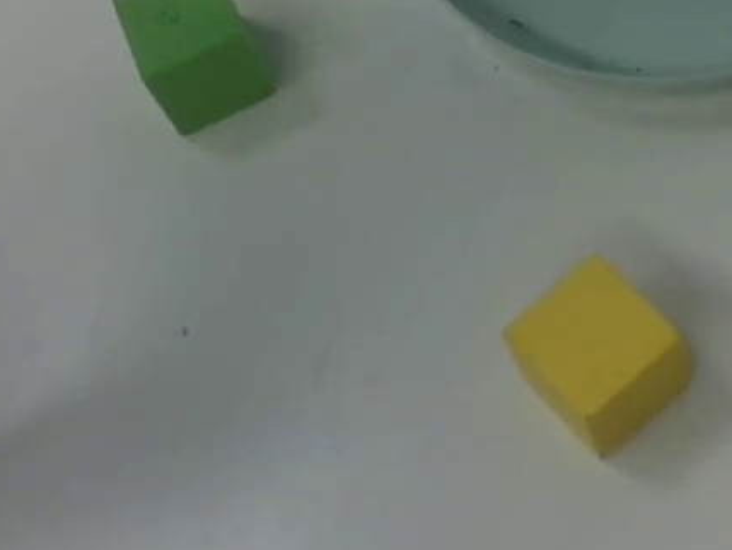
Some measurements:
Suppose the green cube @ [190, 45] gets towed away from the yellow cube @ [599, 351]. Which side of the green cube @ [190, 45] is at the front, right or left? -> left
One person says the green cube @ [190, 45] is left of the yellow cube @ [599, 351] in the camera view; another says right. Which word did the correct person use: left or right? -> left
